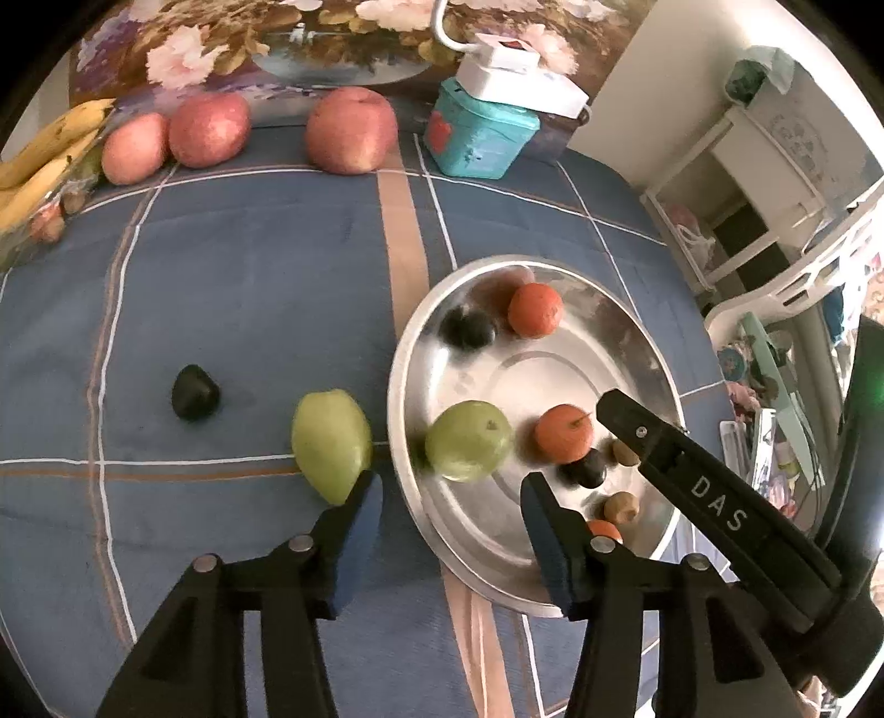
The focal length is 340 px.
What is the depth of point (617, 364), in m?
0.251
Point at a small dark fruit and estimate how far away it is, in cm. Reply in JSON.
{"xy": [194, 392], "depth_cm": 13.1}
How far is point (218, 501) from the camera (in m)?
0.134
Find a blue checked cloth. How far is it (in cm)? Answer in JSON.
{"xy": [249, 288], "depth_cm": 17.1}
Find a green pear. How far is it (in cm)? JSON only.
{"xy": [468, 441], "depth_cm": 14.6}
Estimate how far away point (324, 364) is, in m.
0.175
